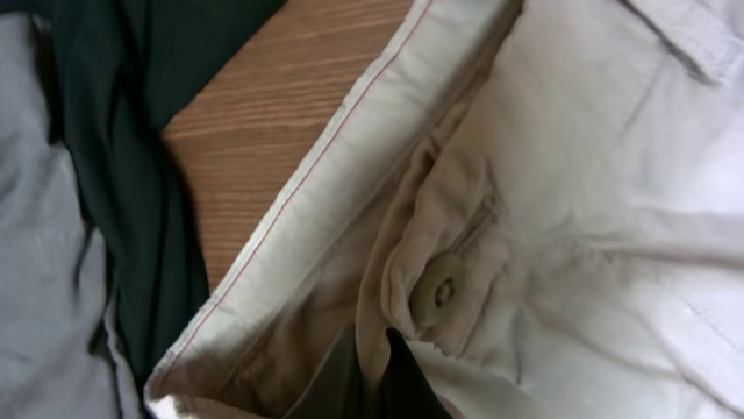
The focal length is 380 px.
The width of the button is 2 centimeters.
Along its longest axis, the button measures 4 centimeters.
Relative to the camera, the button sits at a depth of 18 centimeters.
